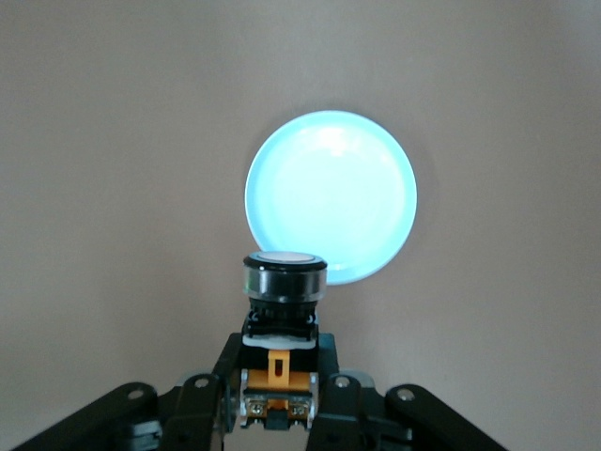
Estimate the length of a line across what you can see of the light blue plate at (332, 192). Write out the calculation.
Physical size ≈ 18.5 cm
Opposite edges: (256, 154), (408, 232)
Apparent size = sqrt((408 - 256)^2 + (232 - 154)^2) = 171 px
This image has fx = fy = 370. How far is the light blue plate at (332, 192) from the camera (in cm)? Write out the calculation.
Distance from the camera = focal length * physical size / apparent size = 370 * 18.5 / 171 = 40.0 cm
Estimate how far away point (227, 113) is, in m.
0.40
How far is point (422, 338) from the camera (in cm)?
43.1
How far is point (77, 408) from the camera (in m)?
0.46
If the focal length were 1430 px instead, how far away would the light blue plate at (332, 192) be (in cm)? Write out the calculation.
Distance from the camera = focal length * physical size / apparent size = 1430 * 18.5 / 171 = 154.7 cm
